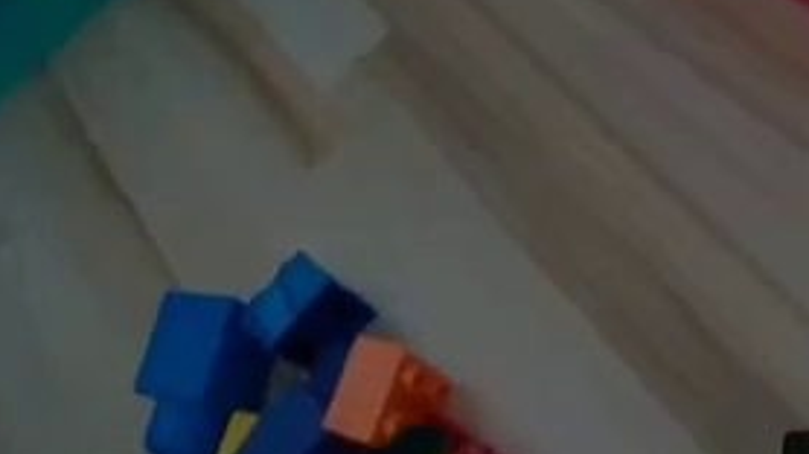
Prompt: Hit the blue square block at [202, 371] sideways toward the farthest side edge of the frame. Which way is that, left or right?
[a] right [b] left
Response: a

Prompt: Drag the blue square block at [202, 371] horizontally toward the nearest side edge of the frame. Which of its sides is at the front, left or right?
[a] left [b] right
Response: a

